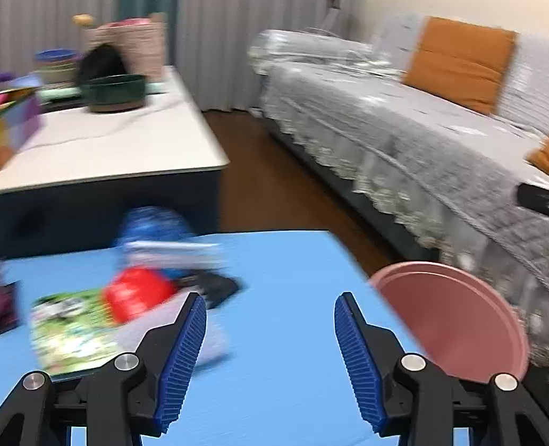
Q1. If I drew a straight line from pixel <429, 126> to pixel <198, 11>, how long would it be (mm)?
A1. Roughly 1738 millimeters

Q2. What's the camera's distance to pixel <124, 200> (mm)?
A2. Roughly 338 millimeters

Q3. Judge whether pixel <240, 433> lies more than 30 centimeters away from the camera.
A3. No

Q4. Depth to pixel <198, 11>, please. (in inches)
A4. Roughly 67.9 inches

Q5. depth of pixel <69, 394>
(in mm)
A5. Roughly 64 millimeters

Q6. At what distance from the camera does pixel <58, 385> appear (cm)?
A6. Roughly 6.6 centimeters

